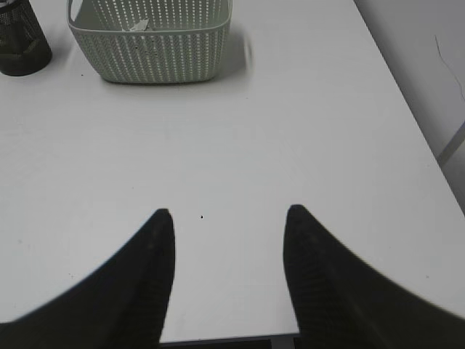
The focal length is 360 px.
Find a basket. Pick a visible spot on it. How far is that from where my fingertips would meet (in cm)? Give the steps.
Where the fingertips would meet: pixel (231, 236), depth ≈ 12.1 cm
Basket: pixel (153, 43), depth ≈ 43.3 cm
Ahead = object depth − fingertip depth = 43.3 − 12.1 = 31.2 cm
Right of the fingertips ≈ -9.7 cm
Down from the fingertips ≈ -16.7 cm
Straight-line distance = √(ahead² + right² + down²) = √(31.2² + (-9.7)² + (-16.7)²) = 36.7 cm
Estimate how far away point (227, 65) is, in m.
0.524
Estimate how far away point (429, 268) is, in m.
0.336
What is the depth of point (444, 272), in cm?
33.4
